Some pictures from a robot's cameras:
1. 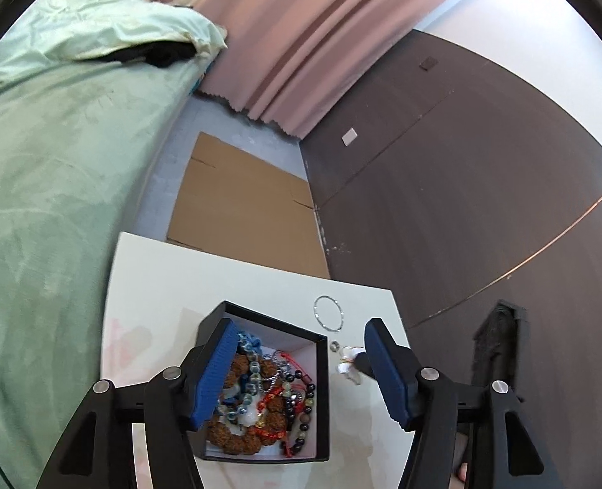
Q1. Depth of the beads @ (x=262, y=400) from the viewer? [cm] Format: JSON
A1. {"estimate_cm": 19.2}

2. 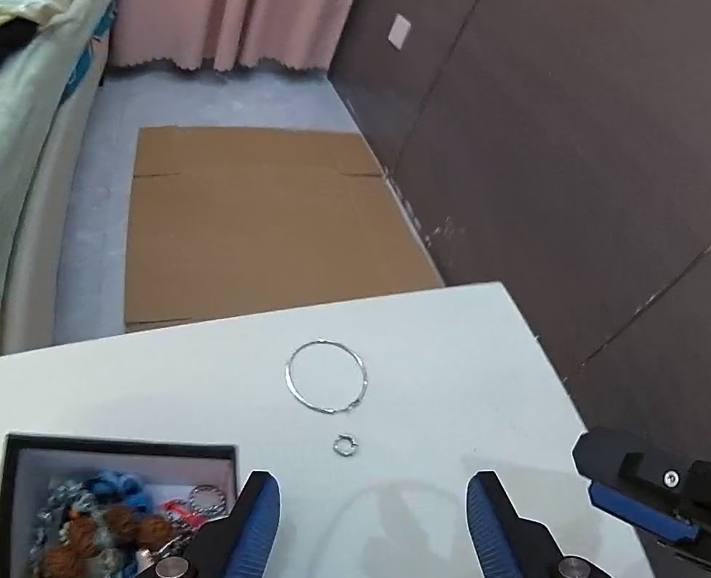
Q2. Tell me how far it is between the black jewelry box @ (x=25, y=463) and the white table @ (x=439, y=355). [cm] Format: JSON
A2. {"estimate_cm": 25.9}

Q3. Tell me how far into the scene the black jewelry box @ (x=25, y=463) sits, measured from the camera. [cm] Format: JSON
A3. {"estimate_cm": 13.9}

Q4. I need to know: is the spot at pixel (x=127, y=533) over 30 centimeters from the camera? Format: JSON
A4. {"estimate": false}

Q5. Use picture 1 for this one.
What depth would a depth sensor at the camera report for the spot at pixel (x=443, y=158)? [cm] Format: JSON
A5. {"estimate_cm": 80.2}

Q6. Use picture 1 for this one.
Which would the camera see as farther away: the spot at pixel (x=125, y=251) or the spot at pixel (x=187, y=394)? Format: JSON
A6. {"estimate": "spot at pixel (x=125, y=251)"}

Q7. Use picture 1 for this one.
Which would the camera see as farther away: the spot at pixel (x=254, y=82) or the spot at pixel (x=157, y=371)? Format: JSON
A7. {"estimate": "spot at pixel (x=254, y=82)"}

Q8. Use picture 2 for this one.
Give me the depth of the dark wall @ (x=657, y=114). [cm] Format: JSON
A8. {"estimate_cm": 51.7}

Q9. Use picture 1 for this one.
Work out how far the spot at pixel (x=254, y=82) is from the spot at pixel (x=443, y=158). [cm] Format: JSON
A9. {"estimate_cm": 107.0}

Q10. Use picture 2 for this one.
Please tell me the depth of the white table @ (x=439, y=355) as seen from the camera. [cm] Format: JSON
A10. {"estimate_cm": 30.5}

